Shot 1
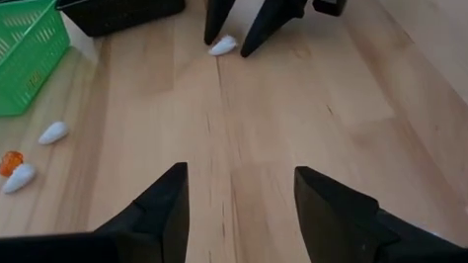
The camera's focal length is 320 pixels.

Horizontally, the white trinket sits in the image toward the left.
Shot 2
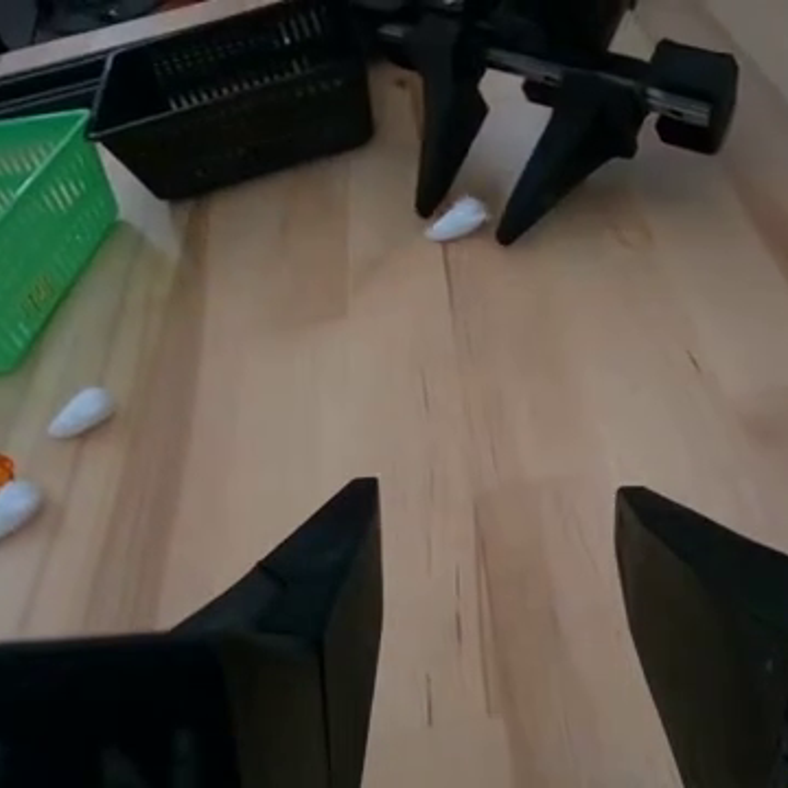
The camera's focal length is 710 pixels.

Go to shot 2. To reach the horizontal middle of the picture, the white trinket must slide right.
